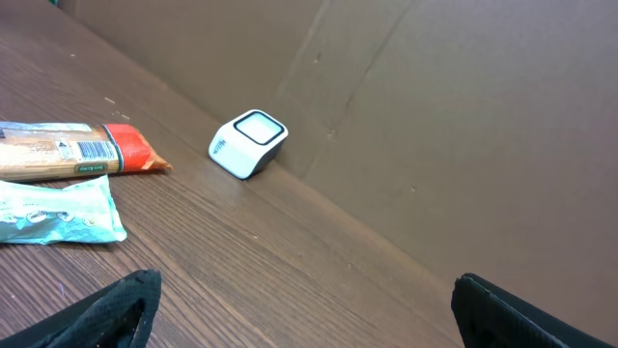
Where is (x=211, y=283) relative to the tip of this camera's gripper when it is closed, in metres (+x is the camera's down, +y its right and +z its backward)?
(0.081, -0.099, -0.232)

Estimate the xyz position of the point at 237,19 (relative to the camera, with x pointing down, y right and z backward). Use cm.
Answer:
(-33.3, -15.1, -67.9)

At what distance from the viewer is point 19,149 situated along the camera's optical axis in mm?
301

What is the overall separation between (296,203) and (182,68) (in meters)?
0.454

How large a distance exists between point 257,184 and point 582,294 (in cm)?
60.5

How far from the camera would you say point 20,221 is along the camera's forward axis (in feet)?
0.810

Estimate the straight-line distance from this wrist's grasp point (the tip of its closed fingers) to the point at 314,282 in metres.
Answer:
0.336

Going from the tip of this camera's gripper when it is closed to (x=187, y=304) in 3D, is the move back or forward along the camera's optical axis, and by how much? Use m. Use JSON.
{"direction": "forward", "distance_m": 0.198}

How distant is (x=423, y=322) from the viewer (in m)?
0.462

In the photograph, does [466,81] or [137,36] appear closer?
[466,81]

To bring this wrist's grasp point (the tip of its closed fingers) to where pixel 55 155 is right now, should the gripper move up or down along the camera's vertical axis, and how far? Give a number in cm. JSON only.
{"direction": "up", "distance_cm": 5.3}

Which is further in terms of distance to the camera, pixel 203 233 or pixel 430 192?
pixel 430 192

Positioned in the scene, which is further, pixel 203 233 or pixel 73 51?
pixel 73 51

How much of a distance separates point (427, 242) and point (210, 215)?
0.429m

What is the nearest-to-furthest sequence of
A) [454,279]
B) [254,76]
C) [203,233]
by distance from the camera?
[203,233]
[454,279]
[254,76]

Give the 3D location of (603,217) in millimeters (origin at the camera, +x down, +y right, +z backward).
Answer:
(73, 493, -514)

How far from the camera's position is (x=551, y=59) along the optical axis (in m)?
0.496

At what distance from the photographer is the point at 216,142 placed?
0.542 metres

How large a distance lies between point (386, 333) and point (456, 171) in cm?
32.5

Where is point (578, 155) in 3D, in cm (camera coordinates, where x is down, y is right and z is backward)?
(-2.9, 44.8, -50.9)

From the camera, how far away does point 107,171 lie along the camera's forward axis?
369mm

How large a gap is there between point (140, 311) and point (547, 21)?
0.648 meters

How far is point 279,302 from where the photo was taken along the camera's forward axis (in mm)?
354

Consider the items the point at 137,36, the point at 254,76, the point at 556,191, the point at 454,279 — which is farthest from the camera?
the point at 137,36

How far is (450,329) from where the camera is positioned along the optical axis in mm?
483

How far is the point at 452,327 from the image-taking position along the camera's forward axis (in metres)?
0.492

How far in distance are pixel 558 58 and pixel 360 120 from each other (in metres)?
0.330
